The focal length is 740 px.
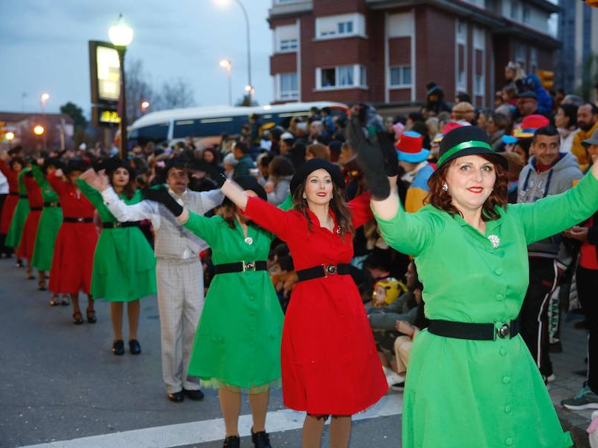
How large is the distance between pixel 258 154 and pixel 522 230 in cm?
1331

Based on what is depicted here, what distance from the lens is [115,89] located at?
14.0m

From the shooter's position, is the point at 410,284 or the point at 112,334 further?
the point at 112,334

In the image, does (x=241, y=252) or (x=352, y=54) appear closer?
(x=241, y=252)

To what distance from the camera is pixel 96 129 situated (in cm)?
7655

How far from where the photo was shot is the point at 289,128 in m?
17.8

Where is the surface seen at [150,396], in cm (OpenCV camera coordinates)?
(-135, 157, 671)

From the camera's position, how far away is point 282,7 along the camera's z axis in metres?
41.1

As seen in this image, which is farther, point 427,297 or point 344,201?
point 344,201

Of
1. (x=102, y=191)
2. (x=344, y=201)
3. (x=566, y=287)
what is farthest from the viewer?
(x=566, y=287)

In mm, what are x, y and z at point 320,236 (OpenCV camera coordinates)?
(134, 78, 4644)

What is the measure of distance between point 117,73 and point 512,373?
40.3 ft

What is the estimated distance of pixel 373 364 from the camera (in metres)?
4.59

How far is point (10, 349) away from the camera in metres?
8.54

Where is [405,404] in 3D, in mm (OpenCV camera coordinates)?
(475, 805, 3283)

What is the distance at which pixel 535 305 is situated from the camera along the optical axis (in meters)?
5.95

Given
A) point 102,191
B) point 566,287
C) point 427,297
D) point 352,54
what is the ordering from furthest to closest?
point 352,54 > point 566,287 > point 102,191 > point 427,297

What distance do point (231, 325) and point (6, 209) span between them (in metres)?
12.9

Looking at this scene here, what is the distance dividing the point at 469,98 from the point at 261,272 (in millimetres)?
10490

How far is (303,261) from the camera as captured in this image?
465cm

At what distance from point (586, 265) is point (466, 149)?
3.26 metres

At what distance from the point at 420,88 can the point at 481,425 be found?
37.1 metres

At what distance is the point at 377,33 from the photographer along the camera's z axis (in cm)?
3972
